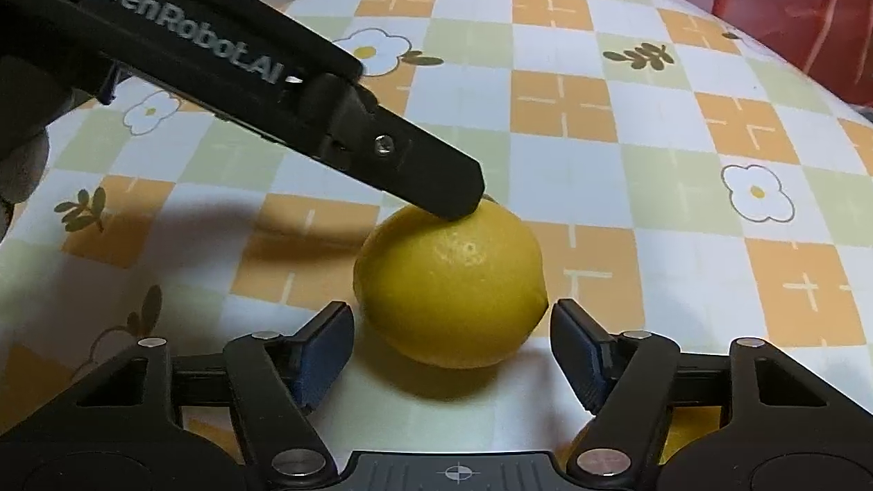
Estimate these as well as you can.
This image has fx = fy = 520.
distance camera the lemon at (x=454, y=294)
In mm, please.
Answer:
123 mm from the camera.
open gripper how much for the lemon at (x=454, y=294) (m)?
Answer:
It's about 0.050 m across.
